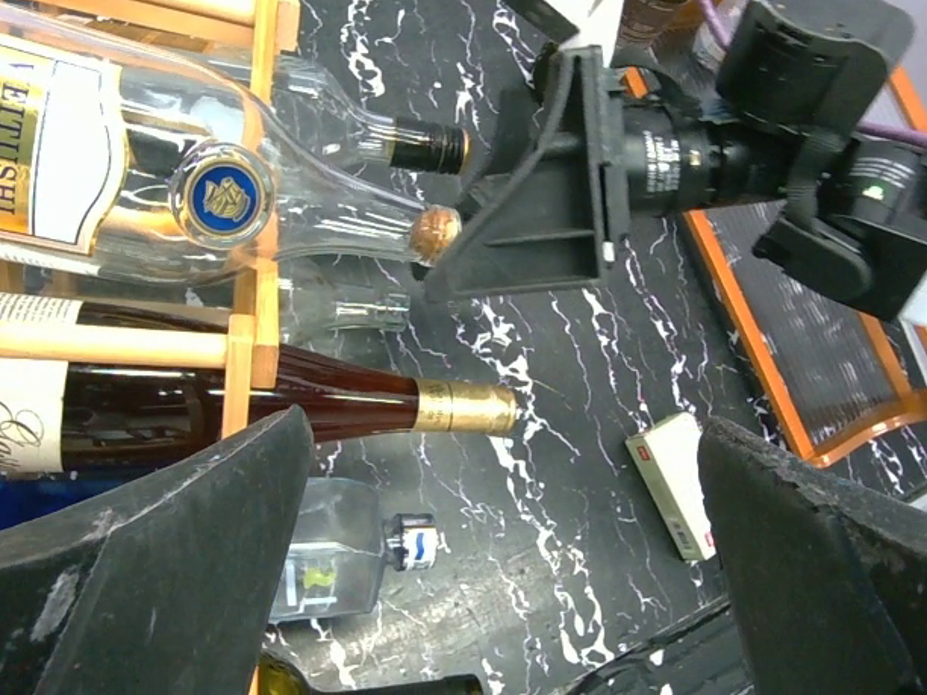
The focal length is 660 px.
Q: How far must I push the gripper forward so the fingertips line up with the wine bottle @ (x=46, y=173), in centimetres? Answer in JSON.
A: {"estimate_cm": 9}
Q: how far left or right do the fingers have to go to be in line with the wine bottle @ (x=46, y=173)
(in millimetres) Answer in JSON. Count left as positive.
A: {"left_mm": 144}
